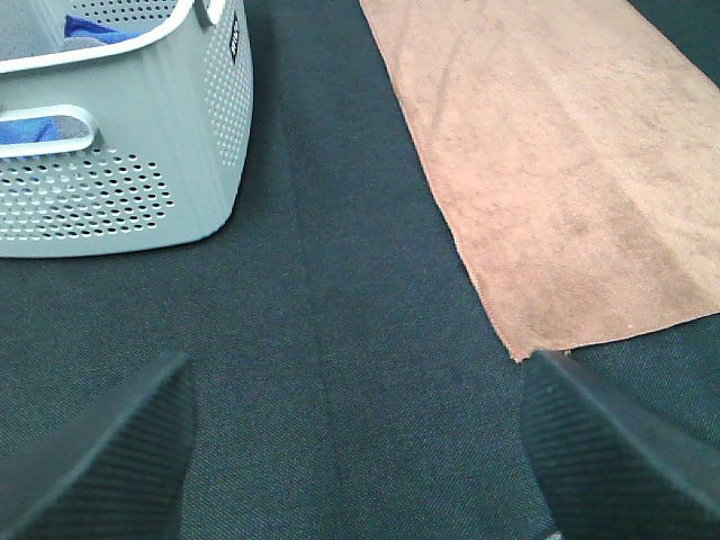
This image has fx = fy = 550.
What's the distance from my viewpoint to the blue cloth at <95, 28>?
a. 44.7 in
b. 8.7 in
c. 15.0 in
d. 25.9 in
d.
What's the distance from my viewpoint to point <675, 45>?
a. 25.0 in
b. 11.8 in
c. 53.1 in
a.
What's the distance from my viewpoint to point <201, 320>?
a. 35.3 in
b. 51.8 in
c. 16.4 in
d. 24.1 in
c.
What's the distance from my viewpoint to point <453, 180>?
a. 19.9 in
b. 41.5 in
a.
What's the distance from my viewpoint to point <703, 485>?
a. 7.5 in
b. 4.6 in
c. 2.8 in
c.
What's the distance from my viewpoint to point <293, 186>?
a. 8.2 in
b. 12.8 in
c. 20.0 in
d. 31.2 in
c.
